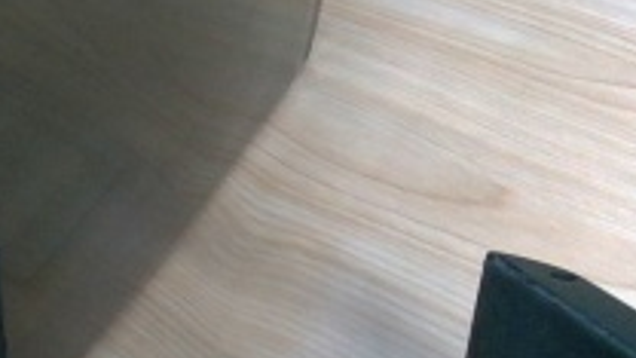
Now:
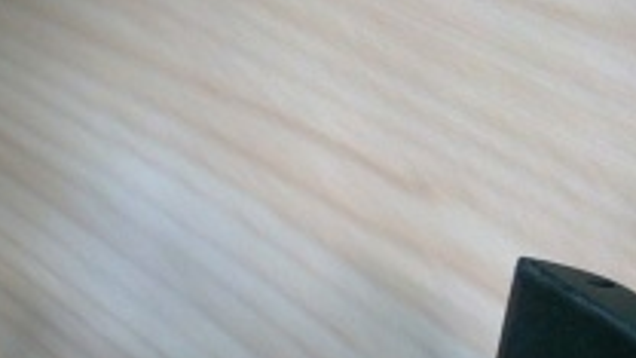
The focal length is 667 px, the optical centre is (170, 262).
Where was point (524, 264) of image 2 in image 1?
on the gripper
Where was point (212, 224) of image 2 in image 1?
out of view
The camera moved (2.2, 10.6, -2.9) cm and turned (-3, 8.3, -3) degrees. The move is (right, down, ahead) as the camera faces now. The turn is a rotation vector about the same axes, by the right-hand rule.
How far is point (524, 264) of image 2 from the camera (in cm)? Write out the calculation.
In image 1: it moves with the camera, so can't triangulate
Depth by eye ~ 8.6 cm
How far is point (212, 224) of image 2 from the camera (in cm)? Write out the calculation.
In image 1: out of view, so can't triangulate
Depth by eye ~ 14.3 cm
